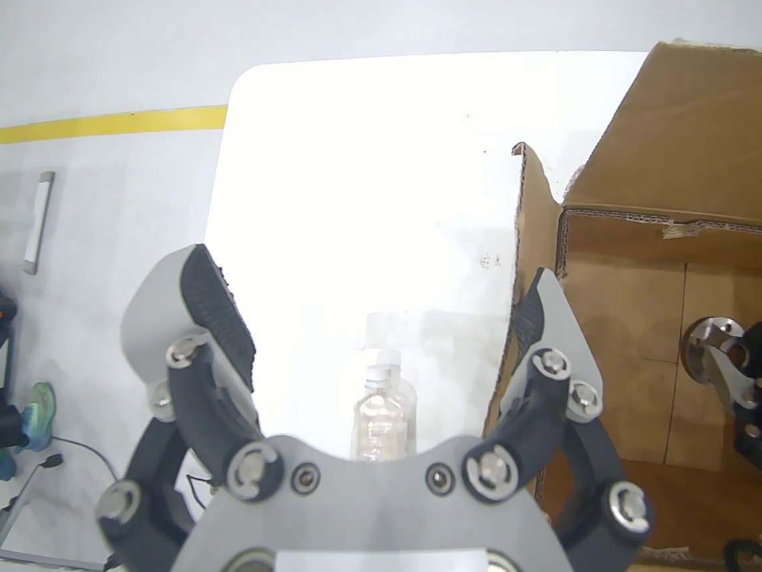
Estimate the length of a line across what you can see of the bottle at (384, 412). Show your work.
Real size ≈ 6.1 cm
Edges: (353, 411), (404, 413)
Size in pixels = √((404 - 353)² + (413 - 411)²) = 51 px
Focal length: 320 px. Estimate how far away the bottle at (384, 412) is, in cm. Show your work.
Depth = focal length · real size / size in pixels = 320 · 6.1 / 51 = 38.3 cm
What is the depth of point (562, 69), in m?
0.389
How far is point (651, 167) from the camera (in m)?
0.178
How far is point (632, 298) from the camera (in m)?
0.342
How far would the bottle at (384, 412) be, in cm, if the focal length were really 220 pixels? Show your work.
Depth = focal length · real size / size in pixels = 220 · 6.1 / 51 = 26.3 cm
